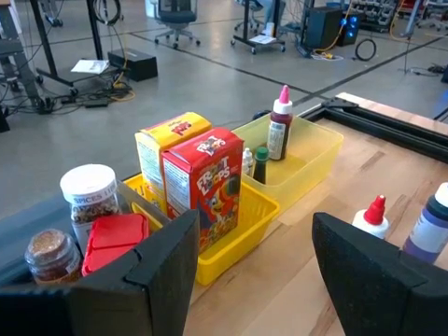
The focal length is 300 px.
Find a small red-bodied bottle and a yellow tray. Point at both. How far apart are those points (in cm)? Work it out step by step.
Small red-bodied bottle: at (281, 115), depth ≈ 45.3 cm
Yellow tray: at (259, 208), depth ≈ 34.0 cm
Gap across the image ≈ 13.3 cm
Depth gap = 45.3 - 34.0 = 11.3 cm
Straight-line distance = sqrt(gap across the image^2 + depth gap^2) = sqrt(13.3^2 + 11.3^2) = 17.5 cm
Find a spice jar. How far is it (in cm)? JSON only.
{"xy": [89, 182], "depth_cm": 25.4}
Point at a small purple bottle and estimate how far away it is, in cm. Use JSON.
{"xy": [443, 204], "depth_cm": 22.3}
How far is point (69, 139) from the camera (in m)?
2.158
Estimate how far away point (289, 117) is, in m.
0.457
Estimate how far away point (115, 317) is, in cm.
4.5
